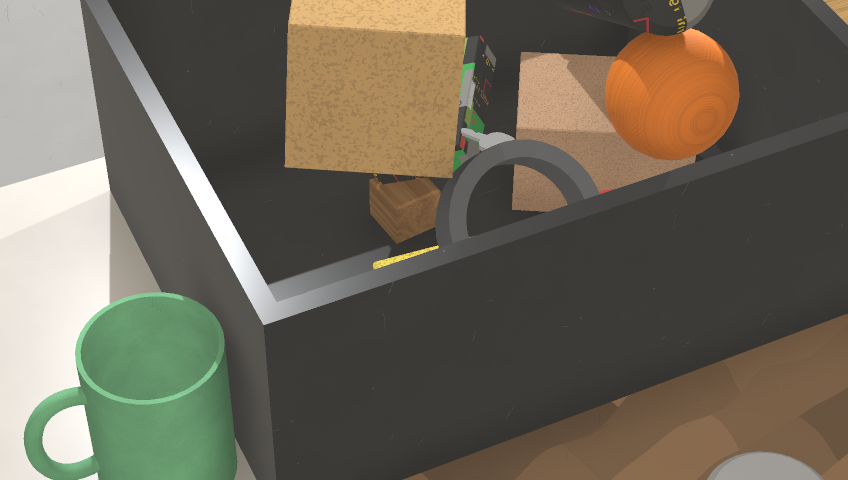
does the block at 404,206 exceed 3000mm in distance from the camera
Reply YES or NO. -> NO
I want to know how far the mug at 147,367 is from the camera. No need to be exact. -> about 1060mm
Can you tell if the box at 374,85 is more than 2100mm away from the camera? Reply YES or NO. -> NO
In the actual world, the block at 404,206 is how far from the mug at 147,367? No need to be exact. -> about 206mm
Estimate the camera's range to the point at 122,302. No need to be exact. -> about 1016mm
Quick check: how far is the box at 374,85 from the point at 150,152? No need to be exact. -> about 138mm
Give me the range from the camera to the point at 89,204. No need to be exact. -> about 1220mm
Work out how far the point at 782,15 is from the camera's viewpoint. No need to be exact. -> about 1129mm
